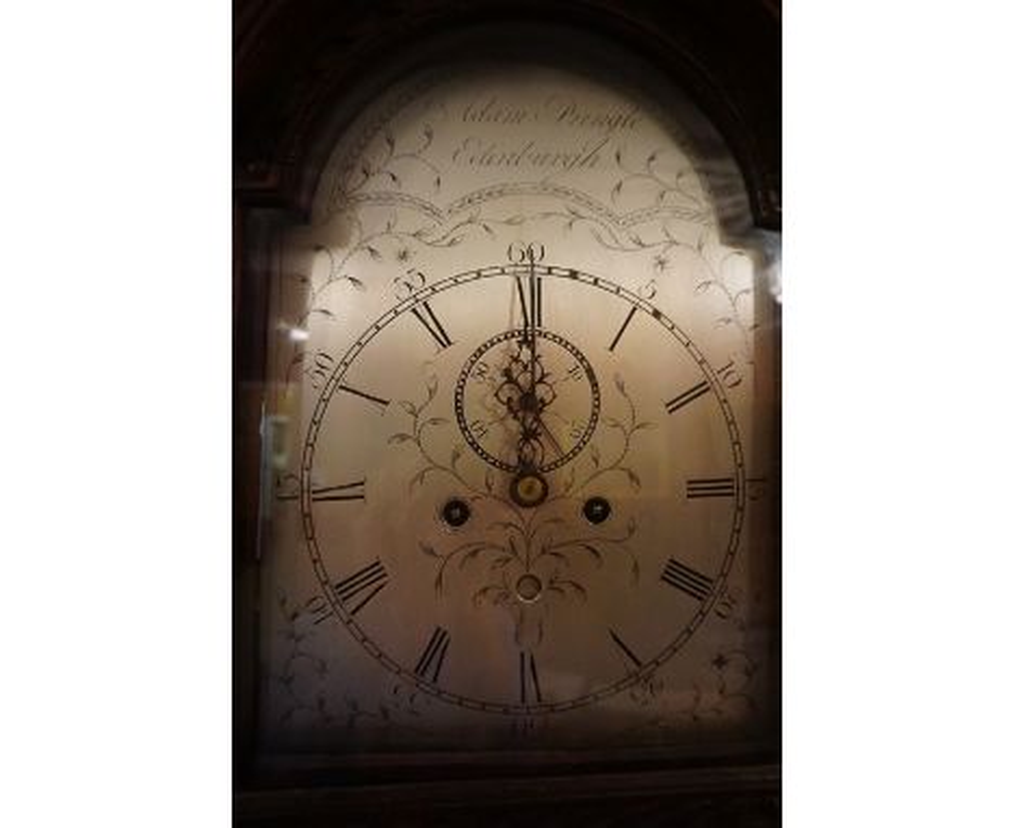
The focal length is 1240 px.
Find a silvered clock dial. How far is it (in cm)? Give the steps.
Position in the image: (516, 428)
Opposite edges: (510, 740), (529, 63)
Apparent size = √((529 - 510)² + (740 - 63)²) = 677 px
Physical size ≈ 43.0 cm
Distance from the camera = focal length × physical size / apparent size = 1240 × 43.0 / 677 = 78.8 cm
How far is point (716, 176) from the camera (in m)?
0.809
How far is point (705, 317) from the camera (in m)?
0.812
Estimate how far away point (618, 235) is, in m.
0.806
